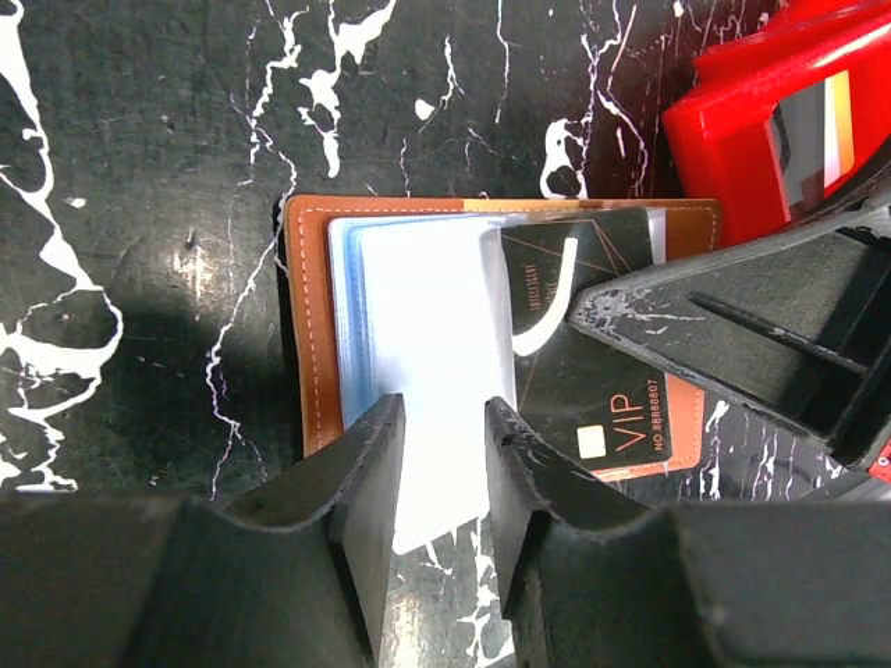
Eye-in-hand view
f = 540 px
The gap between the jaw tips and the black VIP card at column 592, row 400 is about 0.058 m.
